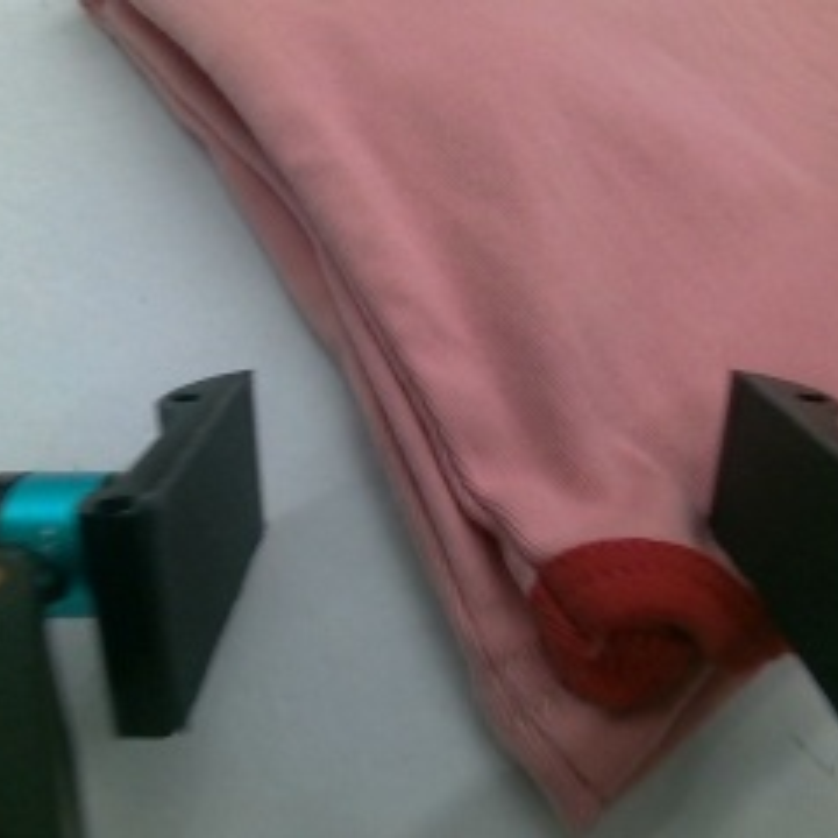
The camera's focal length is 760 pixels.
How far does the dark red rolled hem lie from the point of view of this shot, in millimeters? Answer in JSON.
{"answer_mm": 80}

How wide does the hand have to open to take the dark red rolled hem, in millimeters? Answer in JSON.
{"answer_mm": 23}

